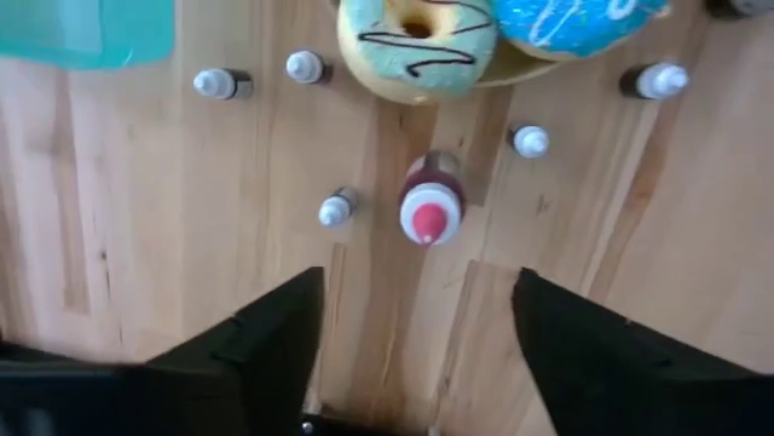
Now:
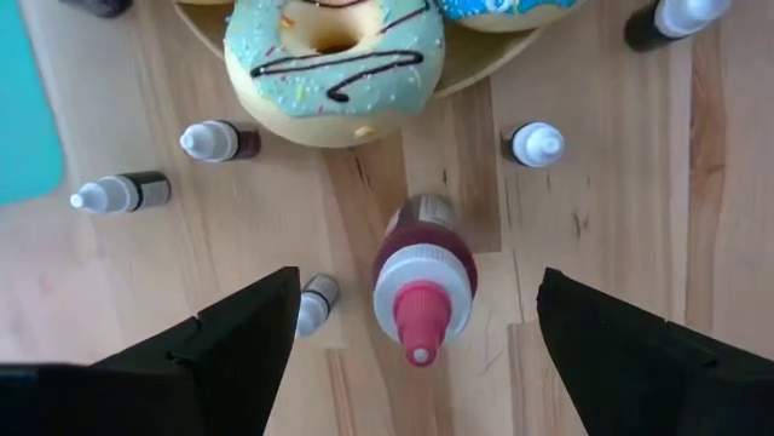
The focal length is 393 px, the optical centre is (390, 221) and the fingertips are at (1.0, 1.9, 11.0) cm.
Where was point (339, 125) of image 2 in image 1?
[407, 90]
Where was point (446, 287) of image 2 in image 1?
[449, 214]
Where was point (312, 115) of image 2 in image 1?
[392, 79]
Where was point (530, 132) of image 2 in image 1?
[529, 131]
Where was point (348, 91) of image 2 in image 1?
[421, 70]
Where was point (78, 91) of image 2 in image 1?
out of view
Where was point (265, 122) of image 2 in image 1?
[356, 72]
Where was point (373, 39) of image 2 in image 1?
[445, 36]
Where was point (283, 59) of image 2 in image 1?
[383, 33]
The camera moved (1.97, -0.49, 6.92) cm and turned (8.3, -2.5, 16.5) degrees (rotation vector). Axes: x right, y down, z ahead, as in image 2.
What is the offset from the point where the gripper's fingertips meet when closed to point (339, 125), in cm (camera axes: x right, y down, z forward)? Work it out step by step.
In image 1: (407, 90)
Lens distortion: small
With the camera's turn undone = (407, 90) rotated by (-8.3, 2.5, -16.5) degrees = (394, 148)
Parallax in x = 394 - 339 = 55 px
Pixels from centre = 394 - 390 = 4 px
Depth = (focal length × move right - pixels from centre × move ahead) / parallax = (393 × 1.97 - 4 × 6.92) / 55 = (774.21 - 27.68) / 55 = 746.53 / 55 = 13.6 cm
Right of the camera = (x - centre x) × depth / focal length = (339 - 390) × 13.6 / 393 = -1.8 cm
Down from the camera = (y - centre y) × depth / focal length = (125 - 221) × 13.6 / 393 = -3.3 cm
From the fingertips = (right, down, depth) - fingertips = (-1.8, -3.3, 13.6) - (1.0, 1.9, 11.0) = (-2.8, -5.2, 2.6) cm
If I closed now, would that point be between the fingertips? no
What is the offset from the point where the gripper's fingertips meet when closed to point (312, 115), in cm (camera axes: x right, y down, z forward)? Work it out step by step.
In image 1: (392, 79)
Lens distortion: small
With the camera's turn undone = (392, 79) rotated by (-8.3, 2.5, -16.5) degrees = (378, 143)
Parallax in x = 378 - 312 = 66 px
Pixels from centre = 378 - 390 = -12 px
Depth = (focal length × move right - pixels from centre × move ahead) / parallax = (393 × 1.97 - (-12) × 6.92) / 66 = (774.21 - (-83.04)) / 66 = 857.25 / 66 = 13.0 cm
Right of the camera = (x - centre x) × depth / focal length = (312 - 390) × 13.0 / 393 = -2.6 cm
Down from the camera = (y - centre y) × depth / focal length = (115 - 221) × 13.0 / 393 = -3.5 cm
From the fingertips = (right, down, depth) - fingertips = (-2.6, -3.5, 13.0) - (1.0, 1.9, 11.0) = (-3.6, -5.4, 2.0) cm
If I closed now, would that point be between the fingertips? no
